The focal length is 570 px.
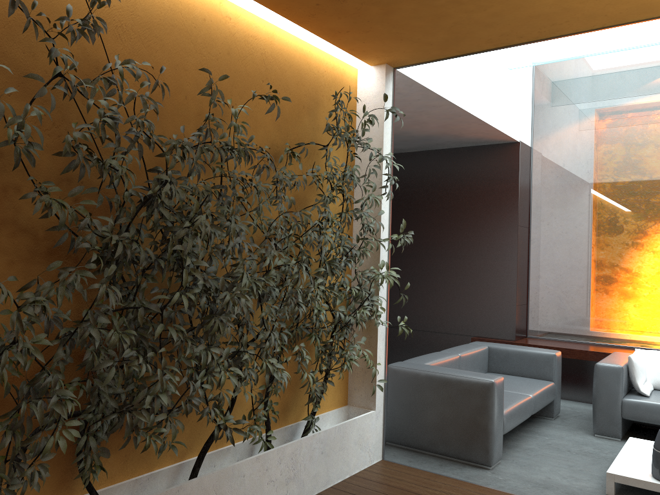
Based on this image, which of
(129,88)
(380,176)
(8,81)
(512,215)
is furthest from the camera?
(512,215)

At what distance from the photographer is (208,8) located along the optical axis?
3.20m

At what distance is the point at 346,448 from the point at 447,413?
0.91m

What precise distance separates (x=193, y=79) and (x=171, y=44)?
21 cm

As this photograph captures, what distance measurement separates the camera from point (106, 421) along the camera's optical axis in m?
2.51

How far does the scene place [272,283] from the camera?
295 centimetres

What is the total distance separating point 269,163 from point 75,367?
4.55 ft

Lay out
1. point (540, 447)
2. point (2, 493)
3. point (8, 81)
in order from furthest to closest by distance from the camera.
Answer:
point (540, 447)
point (8, 81)
point (2, 493)

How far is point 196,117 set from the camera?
10.3 feet

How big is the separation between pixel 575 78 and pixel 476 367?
3.82m

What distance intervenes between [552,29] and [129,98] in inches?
105

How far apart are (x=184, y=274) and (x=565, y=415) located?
15.8 feet

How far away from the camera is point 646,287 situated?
21.2 ft

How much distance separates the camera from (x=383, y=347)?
4329 millimetres

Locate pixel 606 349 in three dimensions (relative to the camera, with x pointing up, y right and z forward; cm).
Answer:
(-114, 312, 644)

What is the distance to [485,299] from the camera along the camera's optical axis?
706 centimetres

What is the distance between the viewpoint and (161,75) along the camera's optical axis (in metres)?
2.94

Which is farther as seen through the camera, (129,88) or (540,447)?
(540,447)

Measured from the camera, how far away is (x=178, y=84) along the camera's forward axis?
9.96 feet

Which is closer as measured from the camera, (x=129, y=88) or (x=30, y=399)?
(x=30, y=399)

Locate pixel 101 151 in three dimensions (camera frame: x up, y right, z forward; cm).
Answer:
(45, -107, 267)

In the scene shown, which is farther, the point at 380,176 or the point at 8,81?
the point at 380,176

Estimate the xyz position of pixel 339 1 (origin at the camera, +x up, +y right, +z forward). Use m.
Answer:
(1.42, 0.06, 3.29)
